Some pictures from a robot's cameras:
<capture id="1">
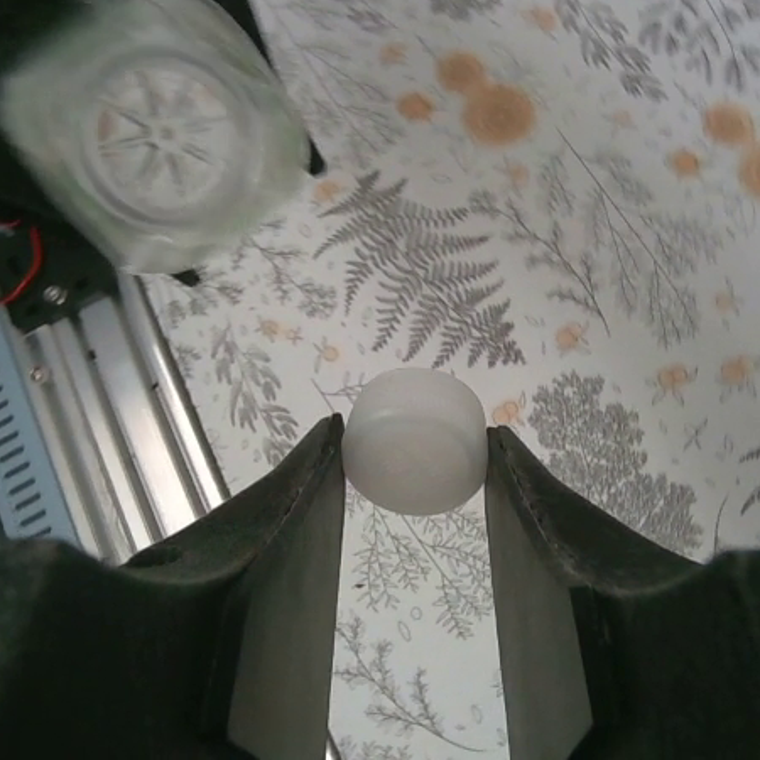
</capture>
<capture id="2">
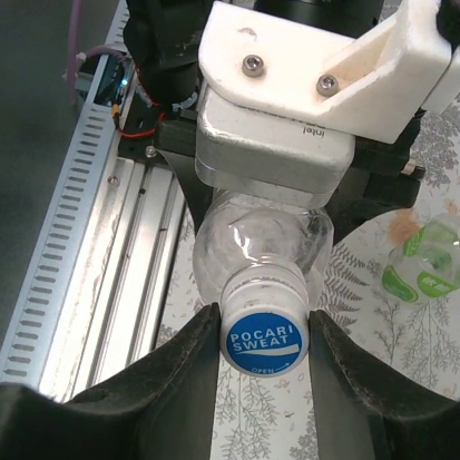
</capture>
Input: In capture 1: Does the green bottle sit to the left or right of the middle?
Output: Left
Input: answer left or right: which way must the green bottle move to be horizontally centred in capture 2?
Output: Left
